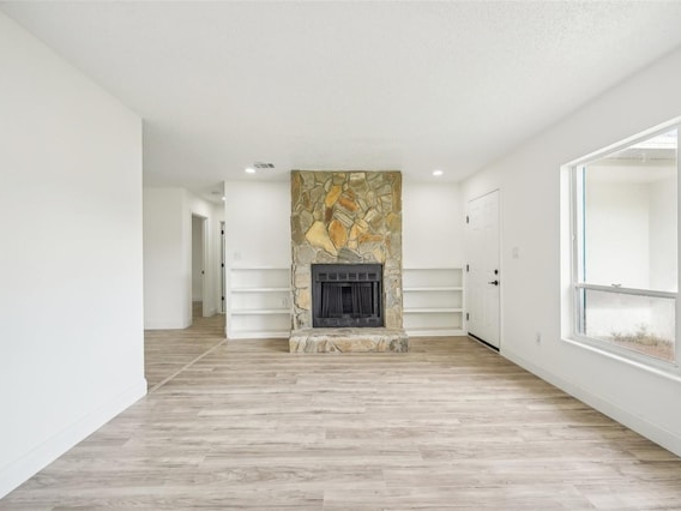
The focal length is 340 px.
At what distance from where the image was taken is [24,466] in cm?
187

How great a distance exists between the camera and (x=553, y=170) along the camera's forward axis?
3.11 metres

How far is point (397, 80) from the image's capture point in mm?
2300

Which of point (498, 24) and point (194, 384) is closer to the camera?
point (498, 24)

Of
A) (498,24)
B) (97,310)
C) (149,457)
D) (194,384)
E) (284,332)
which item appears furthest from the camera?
(284,332)

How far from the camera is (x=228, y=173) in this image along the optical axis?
15.9ft

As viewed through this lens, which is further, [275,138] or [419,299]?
[419,299]

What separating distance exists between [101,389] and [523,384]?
350 cm

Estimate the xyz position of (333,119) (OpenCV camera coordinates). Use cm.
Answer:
(-5, -118, 296)

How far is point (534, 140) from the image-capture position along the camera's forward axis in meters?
3.40

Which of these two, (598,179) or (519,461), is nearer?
(519,461)

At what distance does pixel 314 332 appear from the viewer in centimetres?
455

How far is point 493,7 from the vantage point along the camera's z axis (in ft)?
5.36

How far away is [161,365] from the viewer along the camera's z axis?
3905 mm

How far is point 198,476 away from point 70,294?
1.37 meters

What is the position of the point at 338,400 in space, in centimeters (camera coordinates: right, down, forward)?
(-1, 122, 288)

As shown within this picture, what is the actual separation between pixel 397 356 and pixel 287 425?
201 centimetres

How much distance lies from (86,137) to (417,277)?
4.37m

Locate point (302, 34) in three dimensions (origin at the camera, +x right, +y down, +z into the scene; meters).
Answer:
(-0.20, -1.19, 1.84)

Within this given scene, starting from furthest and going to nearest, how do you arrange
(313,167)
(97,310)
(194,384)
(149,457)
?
(313,167) → (194,384) → (97,310) → (149,457)

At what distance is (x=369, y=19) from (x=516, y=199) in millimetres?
2804

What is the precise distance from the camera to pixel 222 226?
762 cm

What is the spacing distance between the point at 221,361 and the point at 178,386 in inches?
32.0
